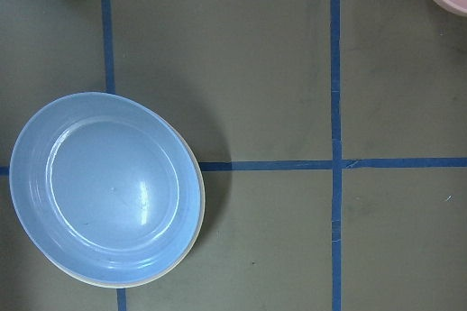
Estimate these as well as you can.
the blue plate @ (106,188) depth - 46.5 centimeters.
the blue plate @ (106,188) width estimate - 20.8 centimeters.
